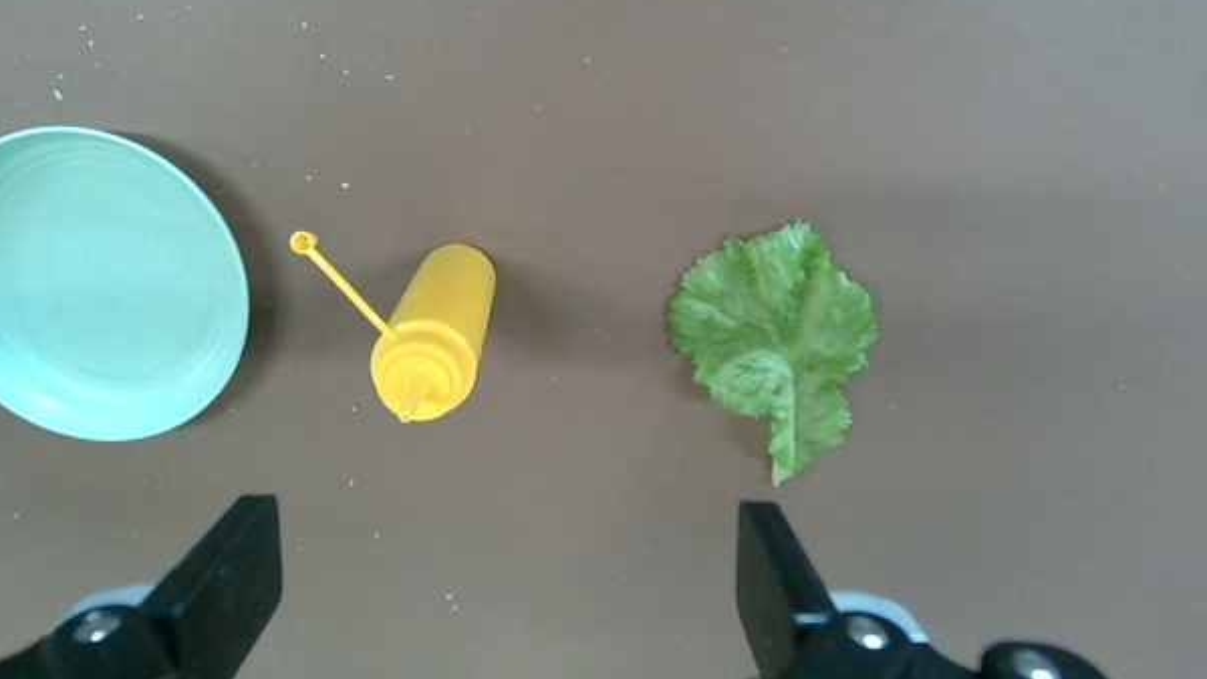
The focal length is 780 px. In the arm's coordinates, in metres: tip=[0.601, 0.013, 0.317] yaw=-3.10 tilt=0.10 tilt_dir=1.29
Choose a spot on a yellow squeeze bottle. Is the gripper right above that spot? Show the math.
Yellow squeeze bottle: at (436, 333)
Where the gripper would land: (560, 224)
Gap right in the picture ≈ -0.052 m
Gap up in the picture ≈ -0.022 m
Picture right, in the arm's axes = (cos(yaw), sin(yaw)) = (cos(-3.10), sin(-3.10)) = (-0.999, -0.042)
Picture up, in the arm's axes = (-sin(yaw), cos(yaw)) = (0.042, -0.999)
Move = gap right * picture right + gap up * picture up = -0.052 * (-0.999, -0.042) + (-0.022) * (0.042, -0.999) = (0.051, 0.024) m
Goal = tip + move = (0.601, 0.013) + (0.051, 0.024) = (0.652, 0.037) m
Length of the move = sqrt(0.051^2 + 0.024^2) = 0.056 m
Lined up (within 0.02 m)? 0.056 >= 0.02, so no
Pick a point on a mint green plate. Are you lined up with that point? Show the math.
Mint green plate: at (79, 285)
Where the gripper would land: (560, 224)
Gap right in the picture ≈ -0.305 m
Gap up in the picture ≈ -0.037 m
Picture right, in the arm's axes = (cos(yaw), sin(yaw)) = (cos(-3.10), sin(-3.10)) = (-0.999, -0.042)
Picture up, in the arm's axes = (-sin(yaw), cos(yaw)) = (0.042, -0.999)
Move = gap right * picture right + gap up * picture up = -0.305 * (-0.999, -0.042) + (-0.037) * (0.042, -0.999) = (0.303, 0.050) m
Goal = tip + move = (0.601, 0.013) + (0.303, 0.050) = (0.904, 0.063) m
Length of the move = sqrt(0.303^2 + 0.050^2) = 0.307 m
Lined up (within 0.02 m)? 0.307 >= 0.02, so no
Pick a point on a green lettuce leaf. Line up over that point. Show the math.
Green lettuce leaf: at (778, 333)
Where the gripper would land: (560, 224)
Gap right in the picture ≈ 0.135 m
Gap up in the picture ≈ -0.068 m
Picture right, in the arm's axes = (cos(yaw), sin(yaw)) = (cos(-3.10), sin(-3.10)) = (-0.999, -0.042)
Picture up, in the arm's axes = (-sin(yaw), cos(yaw)) = (0.042, -0.999)
Move = gap right * picture right + gap up * picture up = 0.135 * (-0.999, -0.042) + (-0.068) * (0.042, -0.999) = (-0.138, 0.062) m
Goal = tip + move = (0.601, 0.013) + (-0.138, 0.062) = (0.463, 0.075) m
Length of the move = sqrt((-0.138)^2 + 0.062^2) = 0.151 m
Lined up to begin with (within 0.02 m)? 0.151 >= 0.02, so no
